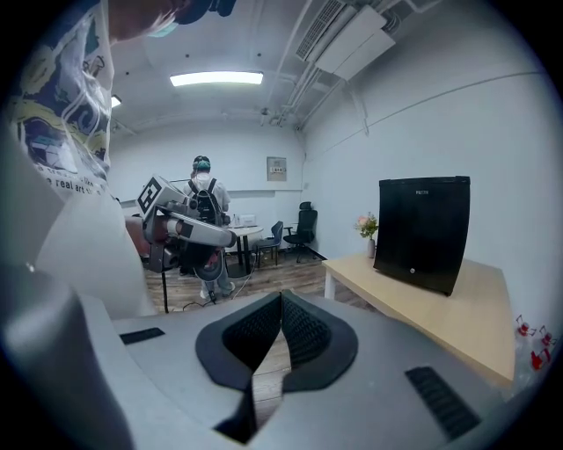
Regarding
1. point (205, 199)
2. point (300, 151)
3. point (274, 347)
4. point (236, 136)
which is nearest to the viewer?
point (274, 347)

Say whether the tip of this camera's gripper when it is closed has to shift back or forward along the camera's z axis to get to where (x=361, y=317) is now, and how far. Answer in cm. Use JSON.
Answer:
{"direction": "back", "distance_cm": 4.6}

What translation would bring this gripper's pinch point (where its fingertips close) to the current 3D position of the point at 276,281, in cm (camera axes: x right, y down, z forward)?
(-9.6, 77.0, 180.6)

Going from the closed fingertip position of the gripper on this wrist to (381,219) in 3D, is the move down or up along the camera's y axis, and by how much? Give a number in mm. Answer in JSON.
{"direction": "up", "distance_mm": 93}

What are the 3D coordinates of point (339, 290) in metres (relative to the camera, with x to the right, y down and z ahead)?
(0.763, 0.858, 1.618)

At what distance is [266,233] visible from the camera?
309.7 centimetres

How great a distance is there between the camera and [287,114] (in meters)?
2.368

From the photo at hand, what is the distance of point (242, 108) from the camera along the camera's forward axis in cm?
211.0

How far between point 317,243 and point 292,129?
2815mm

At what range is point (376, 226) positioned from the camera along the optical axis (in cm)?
74.7

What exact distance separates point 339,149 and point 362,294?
216.2 cm

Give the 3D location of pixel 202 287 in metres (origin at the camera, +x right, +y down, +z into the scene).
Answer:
(-1.023, 0.771, 1.447)

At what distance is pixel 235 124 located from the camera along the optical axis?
2453 millimetres

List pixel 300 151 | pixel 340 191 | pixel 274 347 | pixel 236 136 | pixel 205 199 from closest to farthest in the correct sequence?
1. pixel 274 347
2. pixel 205 199
3. pixel 340 191
4. pixel 236 136
5. pixel 300 151

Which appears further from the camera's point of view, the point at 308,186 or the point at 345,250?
the point at 308,186

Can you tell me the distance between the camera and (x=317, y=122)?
2272mm

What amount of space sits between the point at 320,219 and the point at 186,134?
3479mm

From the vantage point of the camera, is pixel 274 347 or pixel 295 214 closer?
pixel 274 347

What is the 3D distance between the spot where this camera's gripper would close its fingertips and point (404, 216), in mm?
669

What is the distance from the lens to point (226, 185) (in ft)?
8.717

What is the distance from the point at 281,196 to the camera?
3.067 meters

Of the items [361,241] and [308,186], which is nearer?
[361,241]

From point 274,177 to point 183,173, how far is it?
2.022m

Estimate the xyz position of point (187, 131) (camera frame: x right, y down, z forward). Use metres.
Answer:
(-2.099, -2.105, 2.161)

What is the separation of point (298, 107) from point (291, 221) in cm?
253.7

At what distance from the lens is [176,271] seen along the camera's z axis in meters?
2.104

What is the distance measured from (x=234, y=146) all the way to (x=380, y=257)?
10.392 feet
